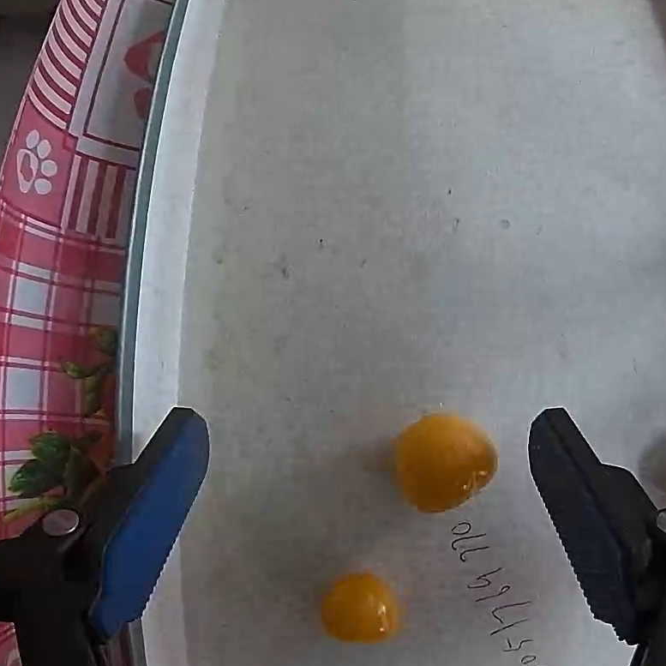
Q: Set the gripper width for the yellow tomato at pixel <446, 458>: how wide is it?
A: Best guess: 2.5 centimeters.
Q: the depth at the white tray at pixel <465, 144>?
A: Estimated at 15.8 centimeters.
